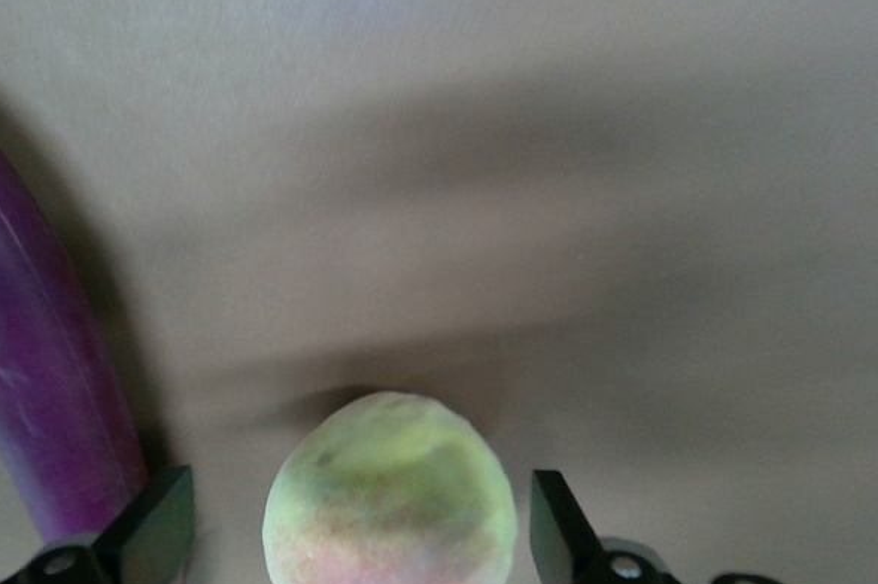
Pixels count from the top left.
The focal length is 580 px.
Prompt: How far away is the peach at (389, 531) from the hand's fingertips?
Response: around 1.5 centimeters

